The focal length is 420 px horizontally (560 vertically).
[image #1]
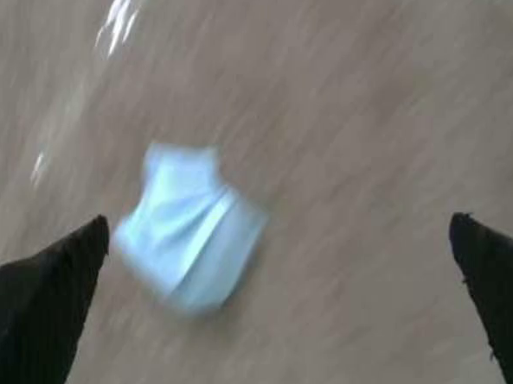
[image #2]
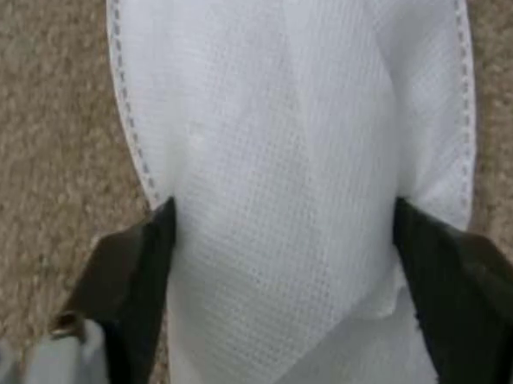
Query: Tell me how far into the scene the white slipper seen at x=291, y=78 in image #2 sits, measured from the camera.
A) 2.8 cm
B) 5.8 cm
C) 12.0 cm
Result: C
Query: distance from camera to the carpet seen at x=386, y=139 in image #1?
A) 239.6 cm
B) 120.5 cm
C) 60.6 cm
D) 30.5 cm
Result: D
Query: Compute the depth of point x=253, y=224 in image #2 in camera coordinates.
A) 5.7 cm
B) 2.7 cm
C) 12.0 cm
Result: C
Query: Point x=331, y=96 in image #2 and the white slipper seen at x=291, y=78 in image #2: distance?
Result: 1.2 cm
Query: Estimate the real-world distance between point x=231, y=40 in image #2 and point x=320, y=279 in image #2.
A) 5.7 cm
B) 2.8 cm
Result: A
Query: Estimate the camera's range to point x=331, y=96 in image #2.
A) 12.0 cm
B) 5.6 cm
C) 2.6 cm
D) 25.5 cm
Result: A
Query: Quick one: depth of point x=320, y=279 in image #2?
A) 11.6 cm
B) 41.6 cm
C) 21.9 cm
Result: A
